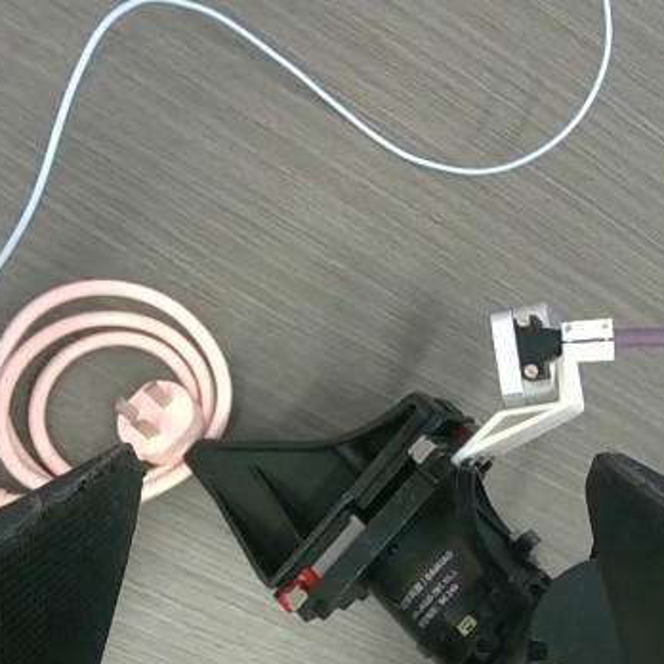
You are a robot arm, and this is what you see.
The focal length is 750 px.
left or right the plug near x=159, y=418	Left
